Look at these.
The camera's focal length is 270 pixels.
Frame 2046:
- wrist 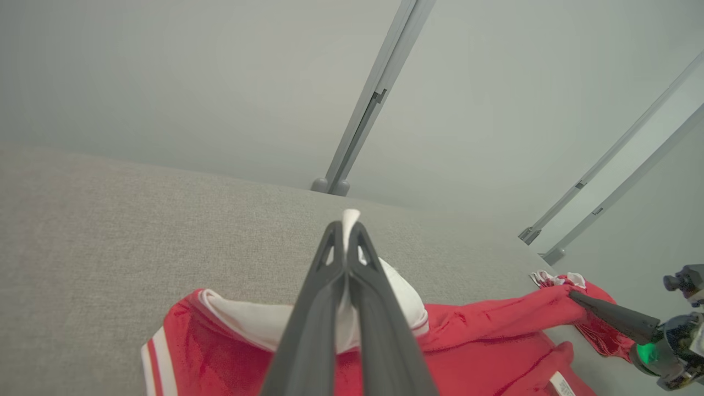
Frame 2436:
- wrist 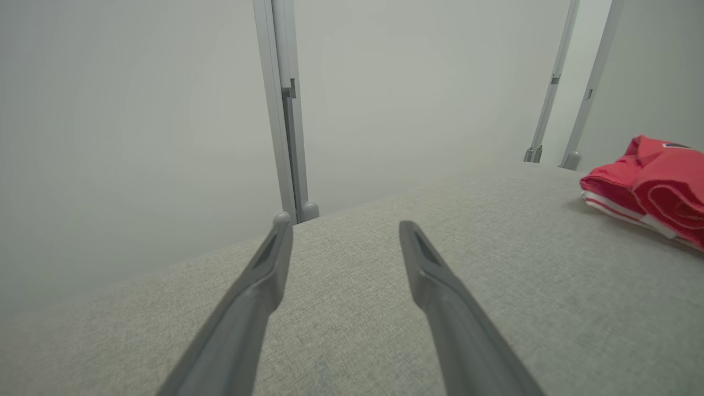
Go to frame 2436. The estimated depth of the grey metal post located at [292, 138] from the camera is 55.5 centimetres.
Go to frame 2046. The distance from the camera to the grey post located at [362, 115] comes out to 66.7 centimetres.
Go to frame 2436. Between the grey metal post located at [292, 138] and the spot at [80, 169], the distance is 34.0 centimetres.
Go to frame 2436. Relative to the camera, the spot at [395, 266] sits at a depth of 23.5 centimetres.
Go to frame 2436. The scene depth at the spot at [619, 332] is 17.5 centimetres.
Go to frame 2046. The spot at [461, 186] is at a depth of 93.4 centimetres.
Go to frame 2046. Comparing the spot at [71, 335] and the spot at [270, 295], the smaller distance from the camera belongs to the spot at [71, 335].
